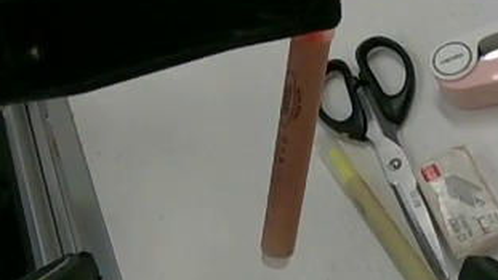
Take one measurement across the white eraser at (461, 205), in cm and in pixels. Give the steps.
Physical size ≈ 2.9 cm
Edges: (437, 217), (490, 191)
Apparent size = sqrt((490 - 437)^2 + (217 - 191)^2) = 59 px
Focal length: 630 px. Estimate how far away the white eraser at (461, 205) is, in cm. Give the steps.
Distance = focal length * physical size / apparent size = 630 * 2.9 / 59 = 31.0 cm
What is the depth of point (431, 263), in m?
0.32
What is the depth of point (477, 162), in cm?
33.4
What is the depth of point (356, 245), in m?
0.35
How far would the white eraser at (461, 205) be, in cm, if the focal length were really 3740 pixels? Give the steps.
Distance = focal length * physical size / apparent size = 3740 * 2.9 / 59 = 183.8 cm
